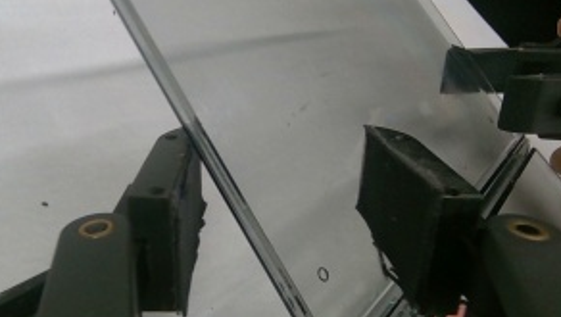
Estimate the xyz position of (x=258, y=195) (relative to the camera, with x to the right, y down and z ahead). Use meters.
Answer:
(-0.007, 0.010, 0.117)

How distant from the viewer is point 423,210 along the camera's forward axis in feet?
0.263

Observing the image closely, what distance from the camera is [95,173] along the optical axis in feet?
0.397

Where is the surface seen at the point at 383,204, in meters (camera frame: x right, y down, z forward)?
(0.023, 0.010, 0.097)

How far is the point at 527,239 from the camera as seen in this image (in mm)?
72

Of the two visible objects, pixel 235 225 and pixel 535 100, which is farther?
pixel 535 100

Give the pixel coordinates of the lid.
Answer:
(294, 87)

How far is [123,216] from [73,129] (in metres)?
0.069

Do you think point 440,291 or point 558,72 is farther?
point 558,72

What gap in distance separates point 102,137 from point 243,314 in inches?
2.78

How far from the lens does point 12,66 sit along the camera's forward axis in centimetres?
12.3

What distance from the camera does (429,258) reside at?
0.079 m

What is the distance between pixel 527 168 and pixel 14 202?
0.208 m

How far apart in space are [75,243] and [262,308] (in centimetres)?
8.1

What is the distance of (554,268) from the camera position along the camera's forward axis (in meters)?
0.065

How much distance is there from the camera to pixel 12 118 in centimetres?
11.4

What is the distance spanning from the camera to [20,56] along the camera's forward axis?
4.96 inches

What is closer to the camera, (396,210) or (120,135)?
(396,210)
